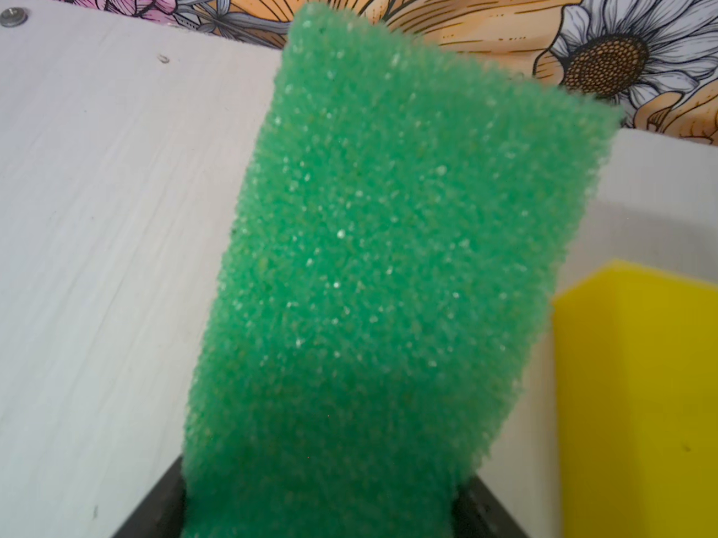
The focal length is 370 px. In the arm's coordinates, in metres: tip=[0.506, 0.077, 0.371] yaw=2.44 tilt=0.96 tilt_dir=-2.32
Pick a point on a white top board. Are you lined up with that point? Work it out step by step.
White top board: pixel (28, 222)
Spot straight below the gripper: (311, 464)
Offset right in the picture ≈ -0.102 m
Offset up in the picture ≈ 0.073 m
Picture right, in the arm's axes = (cos(yaw), sin(yaw)) = (cos(2.44), sin(2.44)) = (-0.764, 0.645)
Picture up, in the arm's axes = (-sin(yaw), cos(yaw)) = (-0.645, -0.764)
Move = offset right × picture right + offset up × picture up = -0.102 × (-0.764, 0.645) + 0.073 × (-0.645, -0.764) = (0.031, -0.122) m
New position = tip + move = (0.506, 0.077) + (0.031, -0.122) = (0.537, -0.045) m
Length of the move = √(0.031² + (-0.122)²) = 0.126 m
Lined up (within 0.02 m)? 0.126 ≥ 0.02, so no
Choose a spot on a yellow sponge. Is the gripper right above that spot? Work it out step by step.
Yellow sponge: pixel (703, 405)
Spot straight below the gripper: (311, 464)
Offset right in the picture ≈ 0.095 m
Offset up in the picture ≈ 0.011 m
Picture right, in the arm's axes = (cos(yaw), sin(yaw)) = (cos(2.44), sin(2.44)) = (-0.764, 0.645)
Picture up, in the arm's axes = (-sin(yaw), cos(yaw)) = (-0.645, -0.764)
Move = offset right × picture right + offset up × picture up = 0.095 × (-0.764, 0.645) + 0.011 × (-0.645, -0.764) = (-0.080, 0.053) m
New position = tip + move = (0.506, 0.077) + (-0.080, 0.053) = (0.426, 0.130) m
Length of the move = √((-0.080)² + 0.053²) = 0.096 m
Lined up (within 0.02 m)? 0.096 ≥ 0.02, so no
